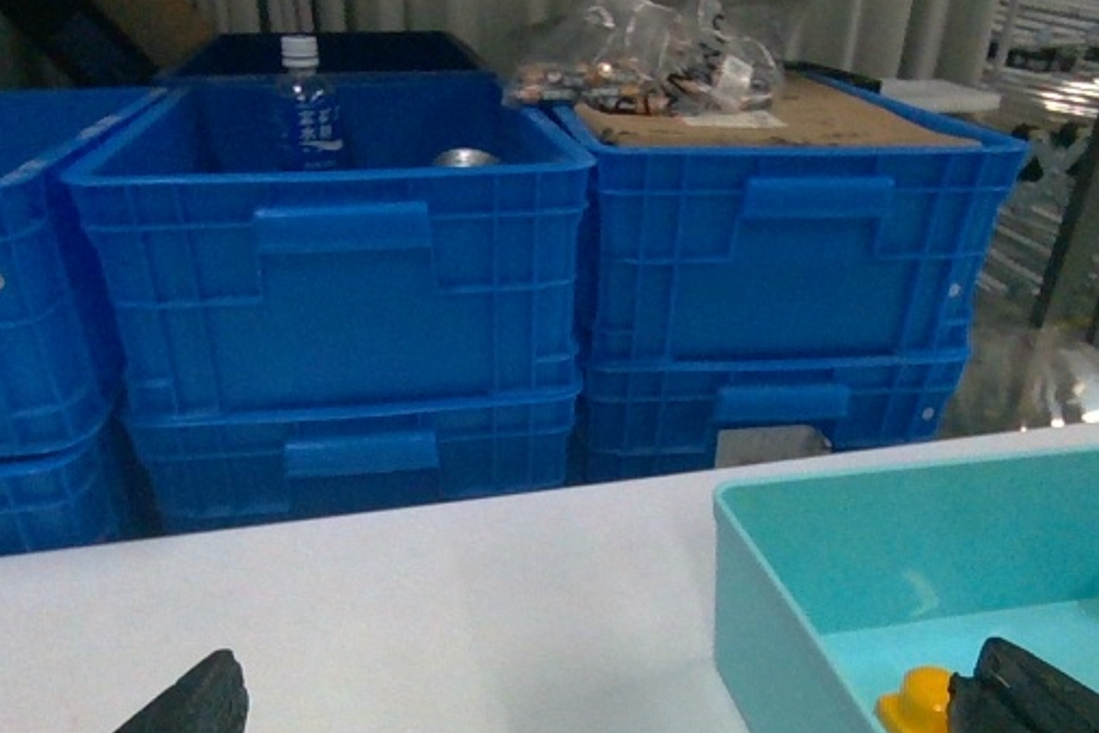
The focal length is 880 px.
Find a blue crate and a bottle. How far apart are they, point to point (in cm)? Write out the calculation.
Blue crate: pixel (395, 278), depth ≈ 55.6 cm
Bottle: pixel (304, 107), depth ≈ 79.6 cm
Difference across the image ≈ 24.0 cm
Depth difference = 79.6 - 55.6 = 24.0 cm
Total distance = √(difference across the image² + depth difference²) = √(24.0² + 24.0²) = 33.9 cm
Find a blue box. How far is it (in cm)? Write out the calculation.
Position in the image: (742, 252)
Edge pixels: (592, 232), (993, 217)
Size in the image = √((993 - 592)² + (232 - 217)²) = 401 px
Real size ≈ 30.4 cm
Depth = focal length × real size / size in the image = 880 × 30.4 / 401 = 66.7 cm
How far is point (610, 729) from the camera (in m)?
0.416
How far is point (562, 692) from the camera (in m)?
0.438
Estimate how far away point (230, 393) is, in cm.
57.9
